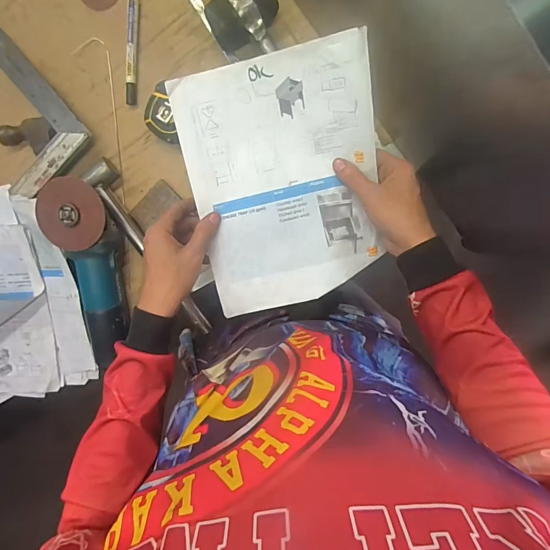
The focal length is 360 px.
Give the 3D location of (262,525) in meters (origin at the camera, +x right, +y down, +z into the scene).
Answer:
(-0.007, 0.120, 0.172)

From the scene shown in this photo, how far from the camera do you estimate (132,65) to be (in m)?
0.501

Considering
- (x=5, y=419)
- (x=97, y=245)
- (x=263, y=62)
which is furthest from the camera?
(x=5, y=419)

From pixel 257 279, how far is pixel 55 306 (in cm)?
35.1

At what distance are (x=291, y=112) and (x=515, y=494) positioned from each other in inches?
14.88

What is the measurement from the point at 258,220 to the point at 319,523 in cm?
32.1

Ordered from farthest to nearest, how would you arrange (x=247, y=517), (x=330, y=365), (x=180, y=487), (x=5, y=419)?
(x=5, y=419)
(x=330, y=365)
(x=180, y=487)
(x=247, y=517)

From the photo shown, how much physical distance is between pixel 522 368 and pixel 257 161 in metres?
0.339

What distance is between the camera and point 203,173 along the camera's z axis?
0.415 metres

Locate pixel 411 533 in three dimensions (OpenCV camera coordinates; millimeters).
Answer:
(59, 114, 165)

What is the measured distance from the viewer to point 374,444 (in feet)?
0.699

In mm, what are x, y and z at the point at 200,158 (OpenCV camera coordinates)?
(-88, -135, 411)

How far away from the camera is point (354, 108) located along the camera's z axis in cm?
40.0

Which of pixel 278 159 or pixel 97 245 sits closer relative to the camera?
pixel 278 159

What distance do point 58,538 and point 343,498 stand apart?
272 millimetres

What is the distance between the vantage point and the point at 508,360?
360 millimetres

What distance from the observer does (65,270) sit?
1.684 feet

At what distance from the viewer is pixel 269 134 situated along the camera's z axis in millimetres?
416

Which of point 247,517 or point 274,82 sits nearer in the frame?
point 247,517

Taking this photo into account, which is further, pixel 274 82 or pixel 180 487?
pixel 274 82

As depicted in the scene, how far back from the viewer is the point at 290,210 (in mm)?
433

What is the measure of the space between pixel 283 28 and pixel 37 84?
14.18 inches

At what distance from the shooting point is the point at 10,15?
0.488 m
